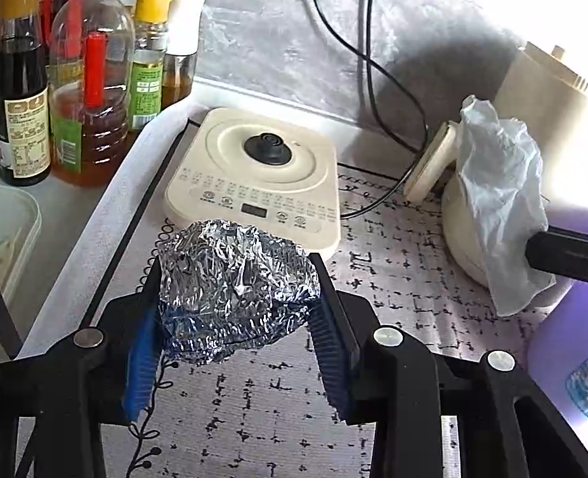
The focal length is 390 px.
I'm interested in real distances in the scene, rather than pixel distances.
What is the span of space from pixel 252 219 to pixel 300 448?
203mm

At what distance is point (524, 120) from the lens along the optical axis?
1.088 feet

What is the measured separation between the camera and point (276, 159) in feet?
1.410

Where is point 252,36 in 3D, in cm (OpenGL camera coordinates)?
(-4.8, 25.1, -43.9)

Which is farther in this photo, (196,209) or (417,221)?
(417,221)

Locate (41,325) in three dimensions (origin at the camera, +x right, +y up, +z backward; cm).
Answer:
(-16.0, -6.4, -21.3)

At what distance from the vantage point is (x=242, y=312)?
0.317ft

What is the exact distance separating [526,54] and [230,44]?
363 millimetres

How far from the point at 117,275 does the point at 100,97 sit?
15.7 cm

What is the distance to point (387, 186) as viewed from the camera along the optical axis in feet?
1.708

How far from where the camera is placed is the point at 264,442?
0.243m

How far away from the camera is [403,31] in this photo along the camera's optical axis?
0.427 m

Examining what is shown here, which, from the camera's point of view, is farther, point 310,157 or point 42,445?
point 310,157

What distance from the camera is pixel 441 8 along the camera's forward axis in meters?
0.402

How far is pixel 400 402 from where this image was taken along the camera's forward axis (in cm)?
6.7

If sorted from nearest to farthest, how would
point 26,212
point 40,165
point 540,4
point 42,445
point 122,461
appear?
point 42,445, point 122,461, point 26,212, point 40,165, point 540,4

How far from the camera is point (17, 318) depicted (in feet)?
0.769

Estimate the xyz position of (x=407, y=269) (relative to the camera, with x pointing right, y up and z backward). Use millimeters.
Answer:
(123, -36, -412)

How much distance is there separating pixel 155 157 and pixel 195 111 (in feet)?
0.386

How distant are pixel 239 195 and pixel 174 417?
217 mm

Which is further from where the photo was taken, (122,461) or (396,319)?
(396,319)

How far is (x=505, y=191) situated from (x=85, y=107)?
326 mm

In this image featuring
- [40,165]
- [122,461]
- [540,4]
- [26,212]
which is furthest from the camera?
[540,4]
